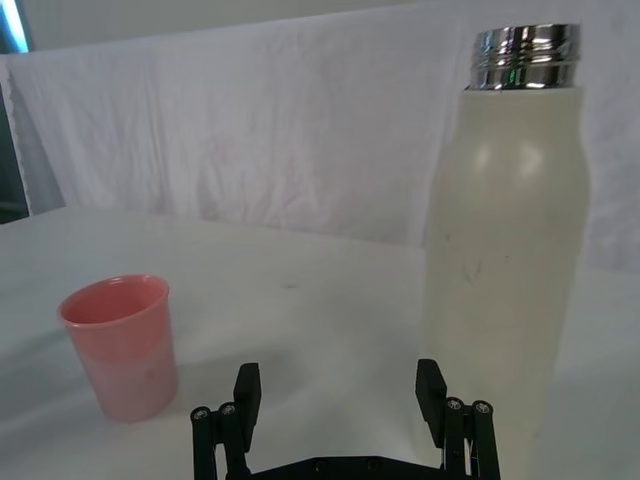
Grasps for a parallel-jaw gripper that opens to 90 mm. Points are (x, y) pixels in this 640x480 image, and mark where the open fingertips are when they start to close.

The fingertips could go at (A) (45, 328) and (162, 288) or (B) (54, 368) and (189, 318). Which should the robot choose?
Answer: B

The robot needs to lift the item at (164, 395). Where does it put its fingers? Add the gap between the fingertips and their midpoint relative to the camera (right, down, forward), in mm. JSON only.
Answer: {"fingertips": [[50, 358], [189, 315]], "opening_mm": 89, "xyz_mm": [-137, 62, 271]}

